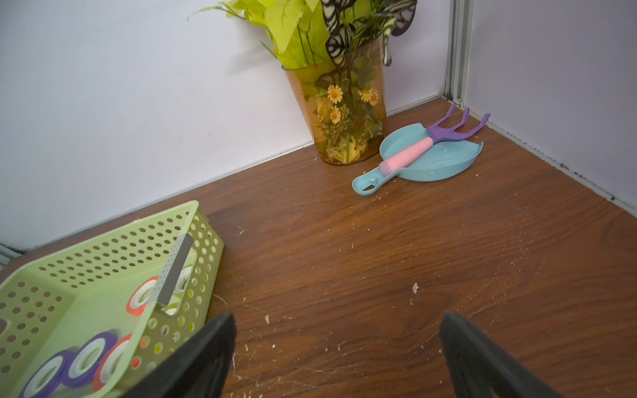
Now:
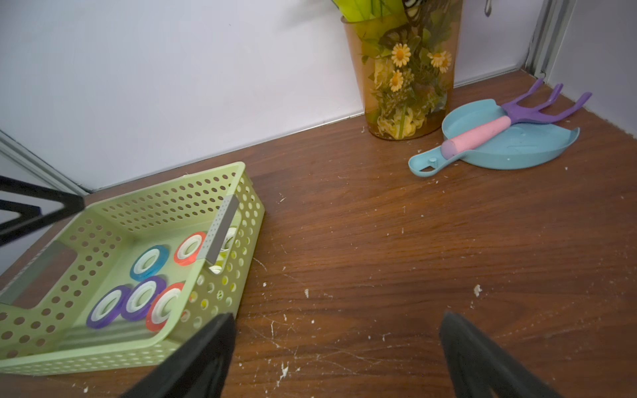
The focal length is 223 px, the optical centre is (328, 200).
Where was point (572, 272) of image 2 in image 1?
[485, 260]
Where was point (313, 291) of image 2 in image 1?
[273, 316]
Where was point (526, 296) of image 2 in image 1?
[452, 286]
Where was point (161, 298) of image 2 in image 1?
[110, 354]
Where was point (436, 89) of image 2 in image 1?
[373, 118]
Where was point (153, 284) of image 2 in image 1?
[102, 341]
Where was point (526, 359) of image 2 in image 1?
hidden
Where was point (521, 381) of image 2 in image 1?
on the gripper
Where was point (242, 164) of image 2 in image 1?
[195, 202]
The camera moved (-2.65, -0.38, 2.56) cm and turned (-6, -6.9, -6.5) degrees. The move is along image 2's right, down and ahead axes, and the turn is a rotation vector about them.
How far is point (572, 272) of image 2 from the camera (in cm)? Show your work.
Match in image 1: (485, 260)
Lens distortion: small
Corrected for the turn = (485, 260) rotated by (6, 6.9, 6.5) degrees = (516, 260)
Shift in x = 516 - 572 = -56 px
Pixels from centre = 516 - 328 = 188 px
Depth = (focal length × move right - pixels from centre × move ahead) / shift = (223 × (-2.65) - 188 × 2.56) / (-56) = (-590.95 - 481.28) / (-56) = -1072.23 / (-56) = 19.1 cm
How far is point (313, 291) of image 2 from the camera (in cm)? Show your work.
Match in image 1: (273, 316)
Lens distortion: small, but non-square pixels can throw off triangulation
Depth ≈ 24.8 cm
